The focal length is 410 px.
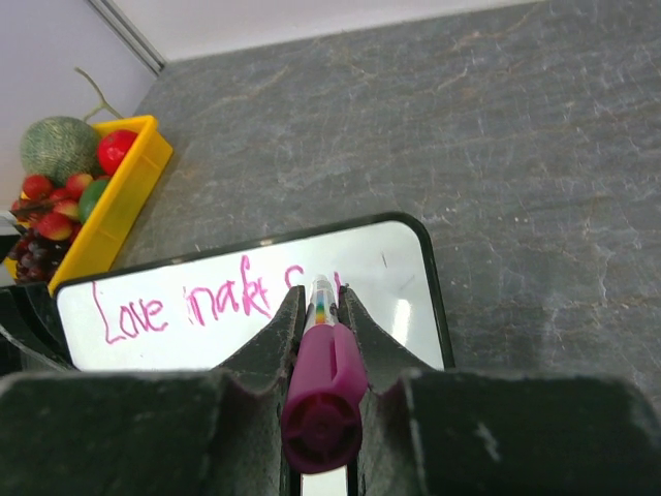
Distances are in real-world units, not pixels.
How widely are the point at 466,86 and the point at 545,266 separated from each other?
8.99 inches

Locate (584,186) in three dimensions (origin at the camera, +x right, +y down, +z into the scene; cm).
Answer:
(21.0, -5.1, 32.9)

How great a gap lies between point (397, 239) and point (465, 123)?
9.82 inches

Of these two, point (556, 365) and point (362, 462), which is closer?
point (362, 462)

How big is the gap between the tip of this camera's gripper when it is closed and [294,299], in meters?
0.019

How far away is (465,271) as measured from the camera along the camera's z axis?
1.110 ft

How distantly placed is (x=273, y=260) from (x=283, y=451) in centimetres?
18.7

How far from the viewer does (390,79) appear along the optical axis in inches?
19.49

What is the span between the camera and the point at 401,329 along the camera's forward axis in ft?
0.745

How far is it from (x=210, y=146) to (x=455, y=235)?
0.399 meters

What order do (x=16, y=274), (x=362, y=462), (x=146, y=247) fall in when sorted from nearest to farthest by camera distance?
(x=362, y=462) → (x=146, y=247) → (x=16, y=274)

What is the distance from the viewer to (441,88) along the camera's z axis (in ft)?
1.481

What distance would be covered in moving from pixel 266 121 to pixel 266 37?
0.672 ft

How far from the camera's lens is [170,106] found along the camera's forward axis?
2.329 feet

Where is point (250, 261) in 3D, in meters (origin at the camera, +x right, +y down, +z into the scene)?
(-0.049, 0.008, 0.255)

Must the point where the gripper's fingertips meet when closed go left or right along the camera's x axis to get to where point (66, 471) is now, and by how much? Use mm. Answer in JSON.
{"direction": "left", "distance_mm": 17}

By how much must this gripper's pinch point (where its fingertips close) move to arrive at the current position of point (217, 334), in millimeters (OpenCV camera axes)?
(-72, 39, 121)

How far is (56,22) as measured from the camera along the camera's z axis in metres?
0.695

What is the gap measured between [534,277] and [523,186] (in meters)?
0.088

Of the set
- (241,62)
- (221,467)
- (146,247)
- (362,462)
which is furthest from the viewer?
(241,62)

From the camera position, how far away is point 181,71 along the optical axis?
29.91 inches

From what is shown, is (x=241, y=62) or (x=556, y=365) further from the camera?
(x=241, y=62)

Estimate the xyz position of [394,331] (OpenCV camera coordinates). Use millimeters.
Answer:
(37, 47, 229)

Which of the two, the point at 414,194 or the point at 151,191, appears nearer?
the point at 414,194

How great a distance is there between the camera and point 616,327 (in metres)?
0.274

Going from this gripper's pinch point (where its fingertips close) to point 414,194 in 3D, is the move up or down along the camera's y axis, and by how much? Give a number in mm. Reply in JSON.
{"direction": "up", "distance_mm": 71}

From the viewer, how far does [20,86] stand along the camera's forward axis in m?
0.664
